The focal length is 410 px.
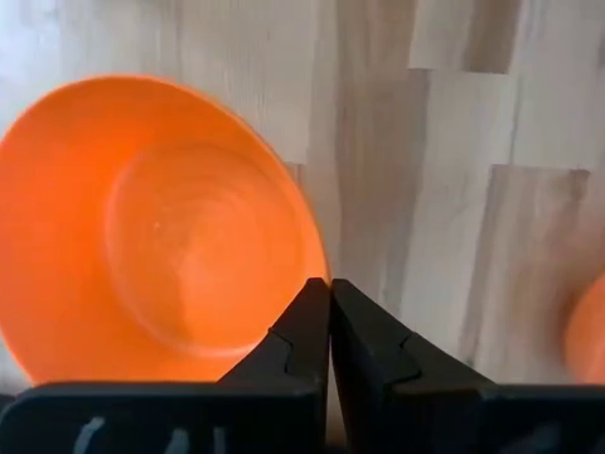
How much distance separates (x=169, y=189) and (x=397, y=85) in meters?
0.11

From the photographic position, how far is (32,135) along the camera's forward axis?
12.5cm

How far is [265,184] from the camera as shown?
14.0 centimetres

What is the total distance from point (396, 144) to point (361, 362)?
0.14 metres

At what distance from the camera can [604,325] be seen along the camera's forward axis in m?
0.17

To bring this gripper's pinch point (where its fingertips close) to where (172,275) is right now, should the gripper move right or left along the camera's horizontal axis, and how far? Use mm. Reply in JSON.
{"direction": "left", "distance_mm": 58}

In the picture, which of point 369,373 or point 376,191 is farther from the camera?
point 376,191

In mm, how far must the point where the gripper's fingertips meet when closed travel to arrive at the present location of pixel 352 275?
106

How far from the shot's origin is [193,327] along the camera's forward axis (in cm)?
15.6

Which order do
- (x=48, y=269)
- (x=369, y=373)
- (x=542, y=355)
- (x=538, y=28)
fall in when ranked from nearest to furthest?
(x=369, y=373), (x=48, y=269), (x=538, y=28), (x=542, y=355)

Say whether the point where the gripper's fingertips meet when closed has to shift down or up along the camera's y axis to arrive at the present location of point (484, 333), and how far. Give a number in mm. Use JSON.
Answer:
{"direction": "down", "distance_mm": 35}

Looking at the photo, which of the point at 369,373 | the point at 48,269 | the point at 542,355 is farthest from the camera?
the point at 542,355

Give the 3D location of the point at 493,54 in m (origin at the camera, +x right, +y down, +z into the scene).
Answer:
(0.084, -0.075, 0.180)

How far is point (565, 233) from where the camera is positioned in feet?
0.63

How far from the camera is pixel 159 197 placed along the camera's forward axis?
0.491 feet

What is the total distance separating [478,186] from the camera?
0.19 meters

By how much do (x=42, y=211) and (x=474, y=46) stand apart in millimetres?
186

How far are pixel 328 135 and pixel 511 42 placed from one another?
0.09 meters

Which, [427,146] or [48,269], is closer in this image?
[48,269]

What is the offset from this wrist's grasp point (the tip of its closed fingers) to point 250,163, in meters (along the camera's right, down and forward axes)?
(-0.026, -0.042, 0.030)

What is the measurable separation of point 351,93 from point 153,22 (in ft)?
0.34

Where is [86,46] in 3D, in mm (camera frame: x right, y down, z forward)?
(-110, -92, 205)

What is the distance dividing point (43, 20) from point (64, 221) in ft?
0.42

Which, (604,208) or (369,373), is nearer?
(369,373)

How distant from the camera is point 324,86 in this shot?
19.3cm

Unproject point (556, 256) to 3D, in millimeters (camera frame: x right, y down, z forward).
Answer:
(122, 14, 196)

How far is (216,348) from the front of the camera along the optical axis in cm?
15.6
